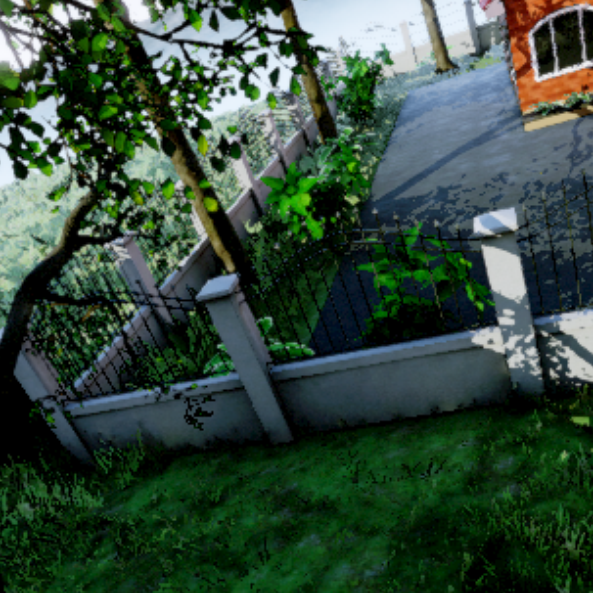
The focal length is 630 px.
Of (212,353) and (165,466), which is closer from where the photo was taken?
(165,466)

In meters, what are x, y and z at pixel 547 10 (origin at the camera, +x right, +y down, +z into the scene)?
(6.85, -7.68, 17.33)

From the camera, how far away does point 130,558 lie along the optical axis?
7248 millimetres

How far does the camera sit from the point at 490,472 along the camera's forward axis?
6.42 m

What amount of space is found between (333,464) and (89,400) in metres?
4.48

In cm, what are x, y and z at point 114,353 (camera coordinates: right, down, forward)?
(-306, 101, 1078)

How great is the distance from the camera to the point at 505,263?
21.4 feet

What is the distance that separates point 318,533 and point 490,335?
295 cm

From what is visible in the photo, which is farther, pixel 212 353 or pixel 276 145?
pixel 276 145

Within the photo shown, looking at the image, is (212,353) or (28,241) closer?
(212,353)

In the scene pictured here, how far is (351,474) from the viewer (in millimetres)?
7197

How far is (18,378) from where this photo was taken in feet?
29.7

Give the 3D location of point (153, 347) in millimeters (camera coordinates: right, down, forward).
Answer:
(-2645, 999, 11875)

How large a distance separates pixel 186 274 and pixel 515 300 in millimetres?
8367

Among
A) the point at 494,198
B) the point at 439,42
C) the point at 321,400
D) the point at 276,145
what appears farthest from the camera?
the point at 439,42

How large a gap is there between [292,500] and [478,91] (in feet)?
71.5

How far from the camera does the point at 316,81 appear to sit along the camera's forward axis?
2156cm

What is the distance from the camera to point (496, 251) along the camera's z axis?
649 centimetres

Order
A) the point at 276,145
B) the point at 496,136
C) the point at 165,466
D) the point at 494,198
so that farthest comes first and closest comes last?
1. the point at 276,145
2. the point at 496,136
3. the point at 494,198
4. the point at 165,466

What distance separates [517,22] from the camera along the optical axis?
57.8 feet

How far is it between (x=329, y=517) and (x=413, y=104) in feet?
76.0

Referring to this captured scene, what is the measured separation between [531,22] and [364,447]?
14746 mm

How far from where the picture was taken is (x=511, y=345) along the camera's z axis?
6.95 metres
